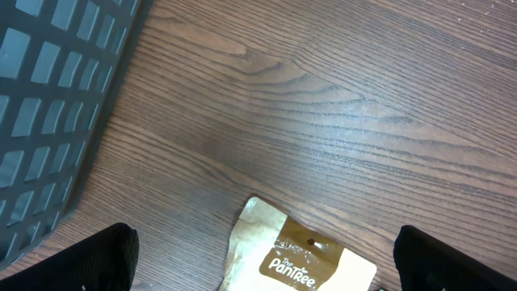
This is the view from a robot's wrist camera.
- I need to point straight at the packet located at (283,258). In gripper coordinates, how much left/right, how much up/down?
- right: 2.3cm, down: 14.4cm
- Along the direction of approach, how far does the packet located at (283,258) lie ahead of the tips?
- 11.5cm
